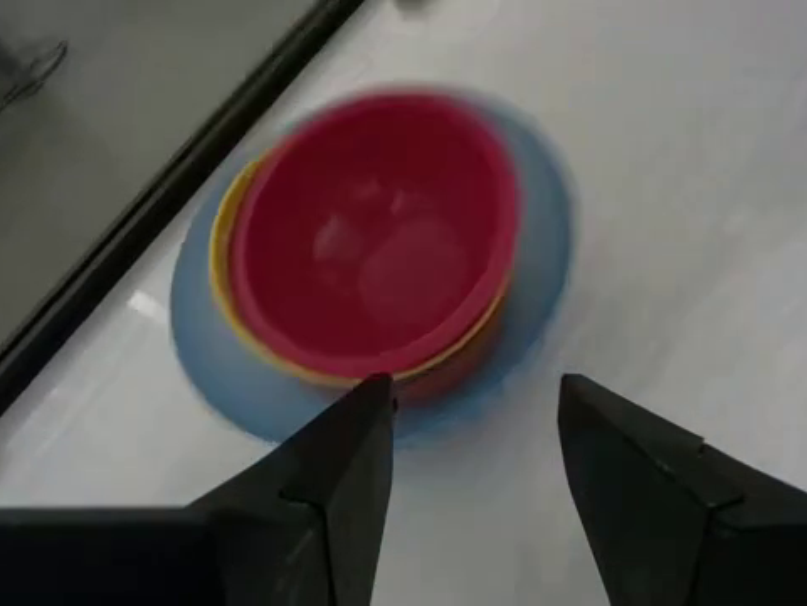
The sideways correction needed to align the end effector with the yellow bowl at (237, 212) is 9.3 cm left.
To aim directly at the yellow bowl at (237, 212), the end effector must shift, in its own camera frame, up.
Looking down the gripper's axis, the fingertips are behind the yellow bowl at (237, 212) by 12.6 cm.
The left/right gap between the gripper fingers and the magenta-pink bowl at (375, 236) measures 3.7 cm left.
